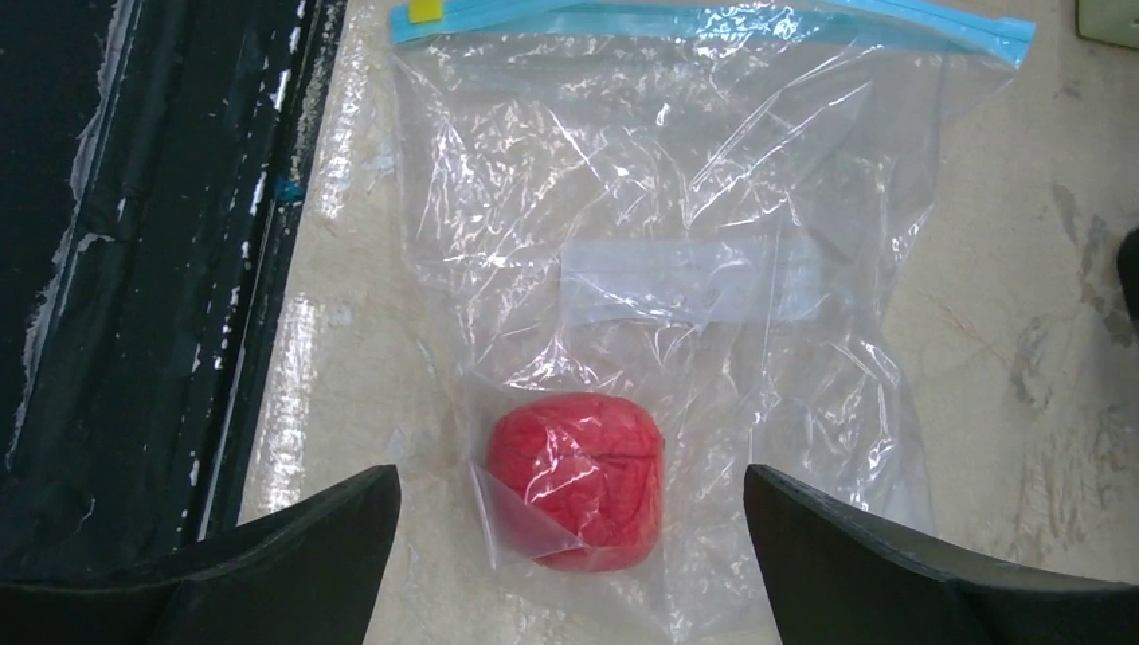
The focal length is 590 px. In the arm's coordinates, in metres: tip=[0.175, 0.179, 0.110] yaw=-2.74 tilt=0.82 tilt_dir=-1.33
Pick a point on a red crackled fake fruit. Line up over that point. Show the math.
Red crackled fake fruit: pixel (575, 453)
Going straight down, the gripper lands at: (546, 448)
Gap right in the image ≈ 0.009 m
Gap up in the image ≈ -0.002 m
Image right, in the arm's axes = (cos(yaw), sin(yaw)) = (cos(-2.74), sin(-2.74)) = (-0.920, -0.391)
Image up, in the arm's axes = (-sin(yaw), cos(yaw)) = (0.391, -0.920)
Move = gap right × image right + gap up × image up = 0.009 × (-0.920, -0.391) + (-0.002) × (0.391, -0.920) = (-0.009, -0.002) m
New position = tip + move = (0.175, 0.179) + (-0.009, -0.002) = (0.166, 0.177) m
Distance to move = √((-0.009)² + (-0.002)²) = 0.009 m
Lined up before moving (within 0.02 m)? 0.009 < 0.02, so yes
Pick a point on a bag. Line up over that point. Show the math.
Bag: pixel (670, 157)
Going straight down, the gripper lands at: (546, 448)
Gap right in the image ≈ 0.064 m
Gap up in the image ≈ 0.124 m
Image right, in the arm's axes = (cos(yaw), sin(yaw)) = (cos(-2.74), sin(-2.74)) = (-0.920, -0.391)
Image up, in the arm's axes = (-sin(yaw), cos(yaw)) = (0.391, -0.920)
Move = gap right × image right + gap up × image up = 0.064 × (-0.920, -0.391) + 0.124 × (0.391, -0.920) = (-0.010, -0.139) m
New position = tip + move = (0.175, 0.179) + (-0.010, -0.139) = (0.165, 0.040) m
Distance to move = √((-0.010)² + (-0.139)²) = 0.139 m
Lined up before moving (within 0.02 m)? 0.139 ≥ 0.02, so no
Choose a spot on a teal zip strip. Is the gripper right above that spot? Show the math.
Teal zip strip: pixel (998, 36)
Going straight down, the gripper lands at: (546, 448)
Gap right in the image ≈ 0.172 m
Gap up in the image ≈ 0.151 m
Image right, in the arm's axes = (cos(yaw), sin(yaw)) = (cos(-2.74), sin(-2.74)) = (-0.920, -0.391)
Image up, in the arm's axes = (-sin(yaw), cos(yaw)) = (0.391, -0.920)
Move = gap right × image right + gap up × image up = 0.172 × (-0.920, -0.391) + 0.151 × (0.391, -0.920) = (-0.099, -0.206) m
New position = tip + move = (0.175, 0.179) + (-0.099, -0.206) = (0.076, -0.027) m
Distance to move = √((-0.099)² + (-0.206)²) = 0.229 m
Lined up (within 0.02 m)? 0.229 ≥ 0.02, so no
